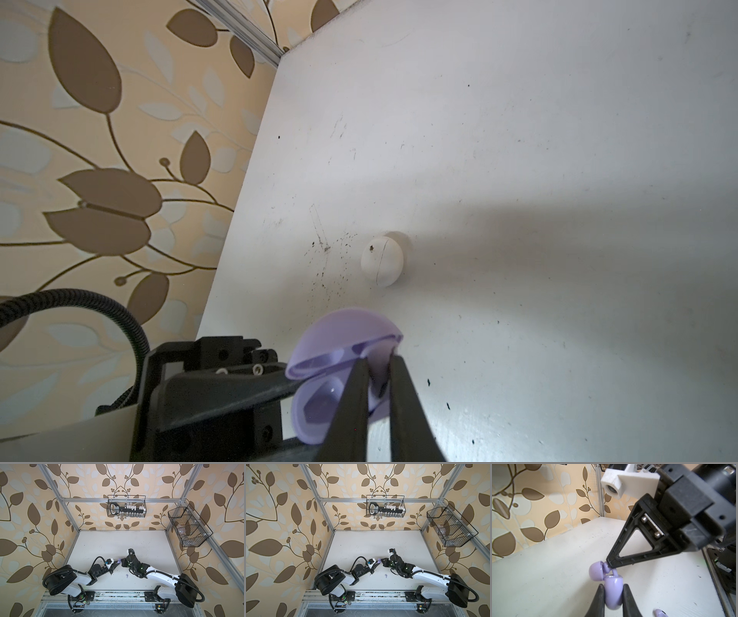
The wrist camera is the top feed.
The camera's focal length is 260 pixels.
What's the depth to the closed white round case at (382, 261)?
~0.262 m.
